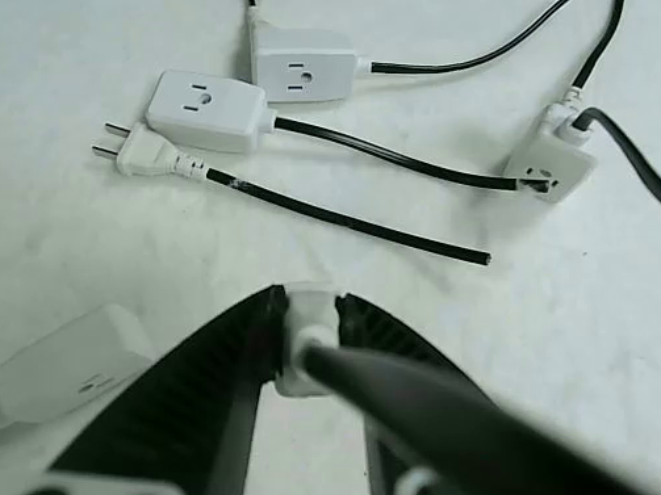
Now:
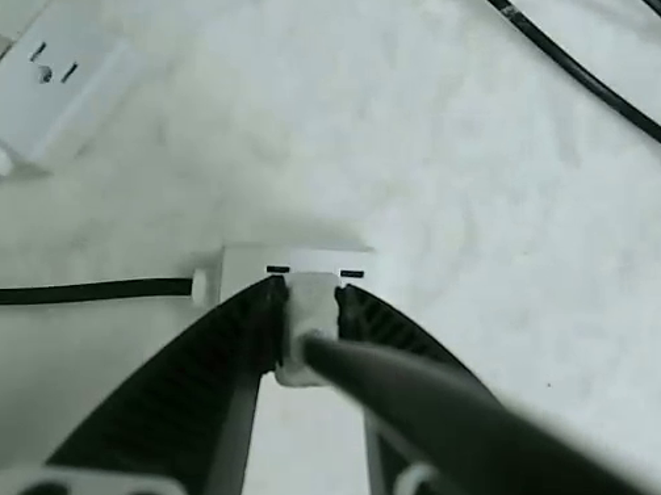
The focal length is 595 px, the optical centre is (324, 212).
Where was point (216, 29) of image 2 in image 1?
out of view
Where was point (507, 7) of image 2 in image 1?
[233, 181]
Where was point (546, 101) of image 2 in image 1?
[291, 240]
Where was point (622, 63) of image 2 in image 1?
[341, 190]
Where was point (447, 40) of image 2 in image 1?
[198, 221]
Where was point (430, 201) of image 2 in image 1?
hidden
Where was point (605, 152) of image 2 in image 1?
[350, 263]
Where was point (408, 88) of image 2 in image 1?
[176, 271]
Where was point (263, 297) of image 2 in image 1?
on the gripper
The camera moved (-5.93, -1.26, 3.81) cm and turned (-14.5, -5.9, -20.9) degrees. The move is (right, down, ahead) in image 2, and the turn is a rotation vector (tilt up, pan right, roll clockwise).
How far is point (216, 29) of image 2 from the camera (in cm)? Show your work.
In image 1: out of view, so can't triangulate
Estimated depth: about 21.3 cm
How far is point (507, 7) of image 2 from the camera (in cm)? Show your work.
In image 1: (233, 181)
Lens distortion: small
Without the rotation = (233, 181) rotated by (14.5, 5.9, 20.9) degrees = (337, 8)
Disparity in x = 337 - 507 = -170 px
Pixels from centre = 337 - 324 = 13 px
Depth = (focal length * move right - pixels from centre * move ahead) / disparity = (595 * (-5.93) - 13 * 3.81) / (-170) = (-3528.35 - 49.53) / (-170) = -3577.88 / (-170) = 21.0 cm
